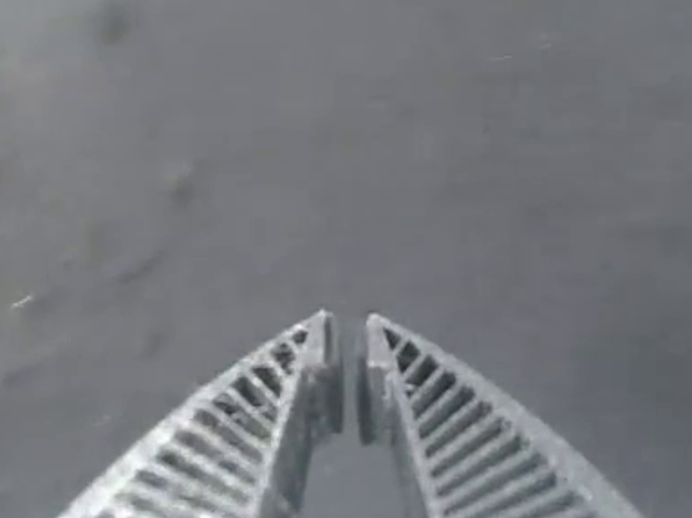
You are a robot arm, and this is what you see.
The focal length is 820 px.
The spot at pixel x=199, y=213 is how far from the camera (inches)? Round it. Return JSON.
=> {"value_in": 10}
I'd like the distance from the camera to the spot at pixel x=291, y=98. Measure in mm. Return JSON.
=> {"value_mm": 256}
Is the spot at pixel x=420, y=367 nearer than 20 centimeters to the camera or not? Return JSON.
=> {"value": true}
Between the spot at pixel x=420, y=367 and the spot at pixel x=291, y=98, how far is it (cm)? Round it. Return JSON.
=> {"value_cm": 15}
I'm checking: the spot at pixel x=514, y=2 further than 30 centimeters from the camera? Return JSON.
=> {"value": false}
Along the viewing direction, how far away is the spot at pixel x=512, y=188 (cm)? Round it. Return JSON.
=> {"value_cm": 23}
